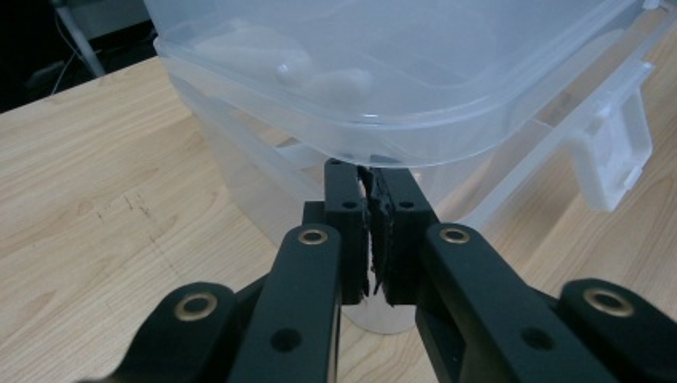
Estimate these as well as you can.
### Estimate the distance that separates the spot at (529, 185) and the spot at (436, 334). Answer in inches. Number only.
9.0

### Estimate the distance that separates the spot at (653, 254) and the latch near (610, 157). Answer in inches. Number only.
3.3

### Estimate the distance that separates the spot at (123, 280) and the spot at (259, 260). Answer in inches. Number only.
3.4

### Estimate the distance that separates the spot at (249, 214) and the spot at (514, 216). Answer in inches. Number only.
7.4

